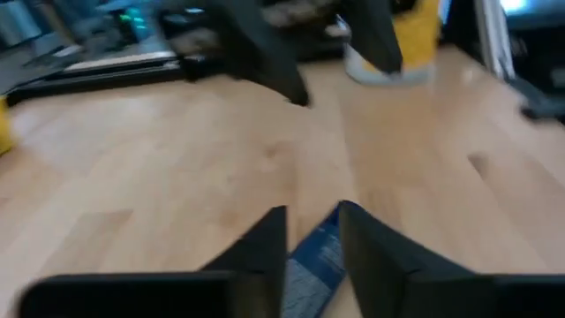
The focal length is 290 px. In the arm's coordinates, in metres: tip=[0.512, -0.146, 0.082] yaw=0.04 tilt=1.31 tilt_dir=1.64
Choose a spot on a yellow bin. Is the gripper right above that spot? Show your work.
Yellow bin: at (6, 144)
Going straight down, the gripper lands at: (316, 295)
Gap right in the picture ≈ -0.364 m
Gap up in the picture ≈ 0.221 m
Picture right, in the arm's axes = (cos(yaw), sin(yaw)) = (cos(0.04), sin(0.04)) = (0.999, 0.040)
Picture up, in the arm's axes = (-sin(yaw), cos(yaw)) = (-0.040, 0.999)
Move = gap right × picture right + gap up × picture up = -0.364 × (0.999, 0.040) + 0.221 × (-0.040, 0.999) = (-0.372, 0.206) m
Target = tip + move = (0.512, -0.146) + (-0.372, 0.206) = (0.140, 0.060) m
Length of the move = √((-0.372)² + 0.206²) = 0.425 m
Lined up (within 0.02 m)? 0.425 ≥ 0.02, so no
